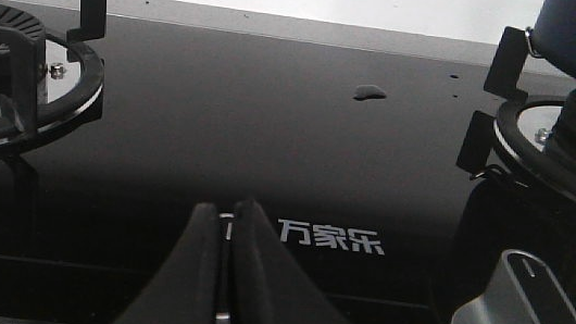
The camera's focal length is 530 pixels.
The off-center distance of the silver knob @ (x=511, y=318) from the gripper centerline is 9.9cm right.
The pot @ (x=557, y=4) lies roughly 28.2cm from the fingertips.
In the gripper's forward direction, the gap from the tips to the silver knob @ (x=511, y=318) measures 4.9cm.
